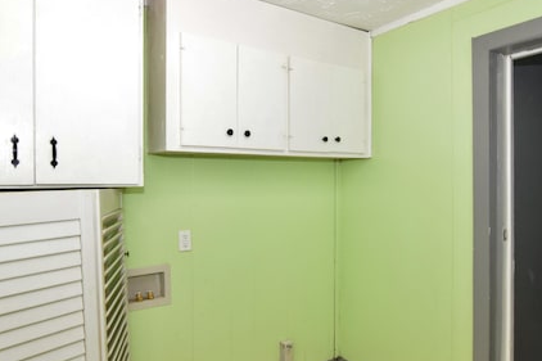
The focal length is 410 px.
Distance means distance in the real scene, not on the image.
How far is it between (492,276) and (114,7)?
2136 millimetres

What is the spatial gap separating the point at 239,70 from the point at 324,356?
1972 millimetres

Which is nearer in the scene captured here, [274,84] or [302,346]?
[274,84]

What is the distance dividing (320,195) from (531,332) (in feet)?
5.08

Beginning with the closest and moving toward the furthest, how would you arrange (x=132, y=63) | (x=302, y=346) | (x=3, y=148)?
(x=3, y=148), (x=132, y=63), (x=302, y=346)

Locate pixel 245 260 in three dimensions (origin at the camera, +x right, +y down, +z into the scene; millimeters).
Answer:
(-149, 483, 2465)

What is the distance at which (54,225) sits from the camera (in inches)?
52.8

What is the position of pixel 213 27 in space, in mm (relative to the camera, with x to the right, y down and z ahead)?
(-275, -740, 2020)

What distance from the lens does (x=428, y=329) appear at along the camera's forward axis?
2.26 meters

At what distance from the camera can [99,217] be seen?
1410mm

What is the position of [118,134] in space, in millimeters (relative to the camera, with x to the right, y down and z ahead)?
(-637, -193, 1749)

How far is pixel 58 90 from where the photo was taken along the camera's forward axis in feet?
5.32

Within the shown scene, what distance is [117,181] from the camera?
5.76ft

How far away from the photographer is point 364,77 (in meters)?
2.55

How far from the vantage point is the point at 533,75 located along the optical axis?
2437mm

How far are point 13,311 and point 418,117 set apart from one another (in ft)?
6.82

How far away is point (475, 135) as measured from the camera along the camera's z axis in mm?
2009

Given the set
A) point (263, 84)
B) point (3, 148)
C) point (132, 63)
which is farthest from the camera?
point (263, 84)

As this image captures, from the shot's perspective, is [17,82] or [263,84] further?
[263,84]

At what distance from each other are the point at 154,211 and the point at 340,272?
1382mm

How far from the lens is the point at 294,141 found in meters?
2.25

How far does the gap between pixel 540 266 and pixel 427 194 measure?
3.18ft

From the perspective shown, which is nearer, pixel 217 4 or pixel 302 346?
pixel 217 4
